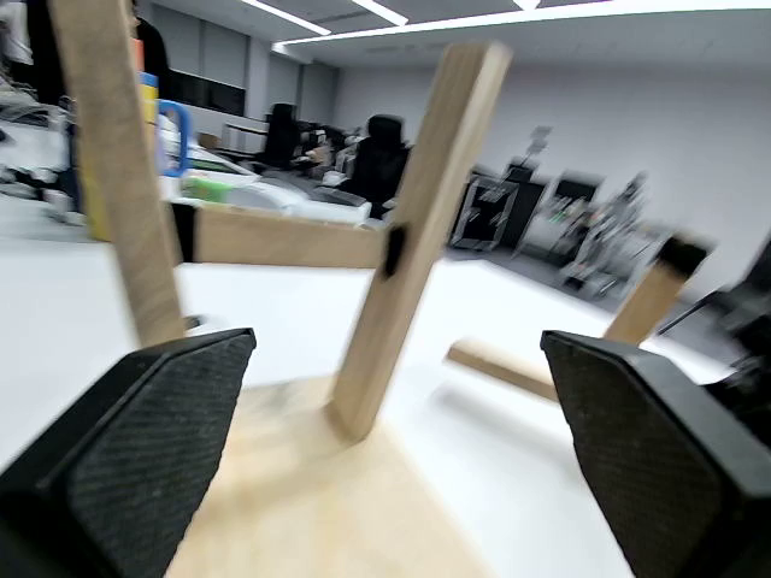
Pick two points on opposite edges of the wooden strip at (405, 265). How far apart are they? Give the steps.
Physical size ~ 21.6 cm
Endpoints: (349, 433), (481, 44)
Size in pixels = sqrt((481 - 349)**2 + (433 - 44)**2) = 411 px
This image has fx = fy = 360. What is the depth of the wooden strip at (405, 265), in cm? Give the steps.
Depth = focal length * physical size / size in pixels = 360 * 21.6 / 411 = 18.9 cm
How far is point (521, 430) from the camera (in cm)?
29.9
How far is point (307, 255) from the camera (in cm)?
17.6
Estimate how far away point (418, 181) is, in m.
0.198
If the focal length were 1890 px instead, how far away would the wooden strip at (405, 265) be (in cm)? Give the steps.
Depth = focal length * physical size / size in pixels = 1890 * 21.6 / 411 = 99.3 cm
